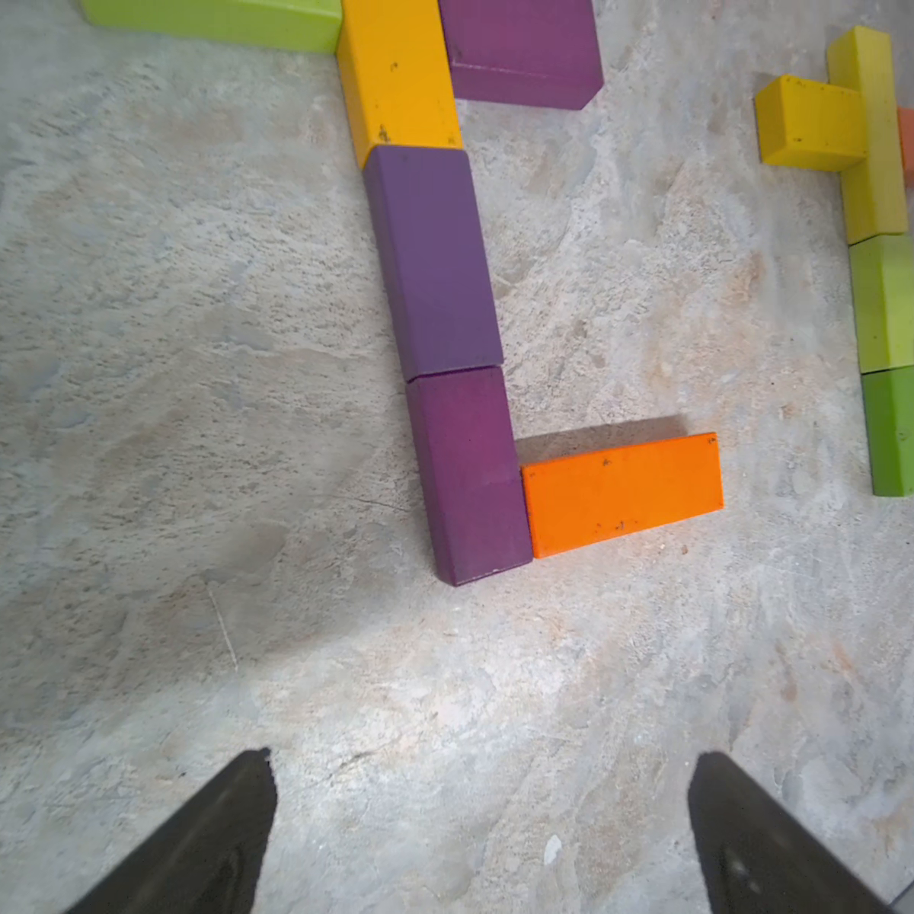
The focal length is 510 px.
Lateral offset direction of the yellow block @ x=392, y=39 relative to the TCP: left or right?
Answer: left
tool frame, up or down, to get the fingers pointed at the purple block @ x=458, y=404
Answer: up
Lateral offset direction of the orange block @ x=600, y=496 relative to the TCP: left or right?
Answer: right
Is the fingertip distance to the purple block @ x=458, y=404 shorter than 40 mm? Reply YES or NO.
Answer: NO
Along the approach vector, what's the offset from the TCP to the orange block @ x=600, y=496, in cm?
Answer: 8.8 cm
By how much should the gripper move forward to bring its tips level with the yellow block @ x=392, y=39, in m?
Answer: 0.113 m
